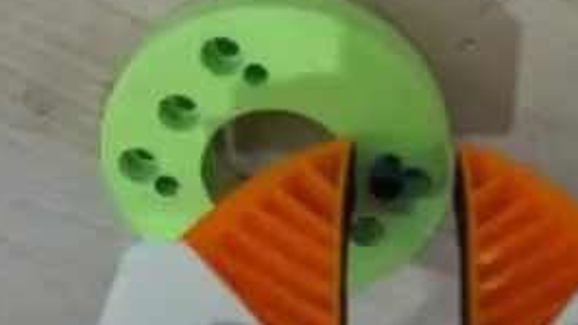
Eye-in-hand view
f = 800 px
Say which is more distant from the camera: the surface at (88, 295) or the surface at (241, 64).
The surface at (88, 295) is the more distant one.
Any idea how far the surface at (35, 262) is from the surface at (241, 64) (metres)?
About 0.105 m, straight-line.
Compare the depth of the surface at (267, 142) and the surface at (247, 16). Which is farther?
The surface at (267, 142) is further.
Estimate how far from the lens the surface at (179, 97) is. Use metres.
Approximately 0.201 m.
Is distance camera to the surface at (35, 262) smaller than 0.2 m?
No.
Measure how far the surface at (267, 142) and the surface at (247, 16) are from each other. Use metres.
Somewhere around 0.050 m.
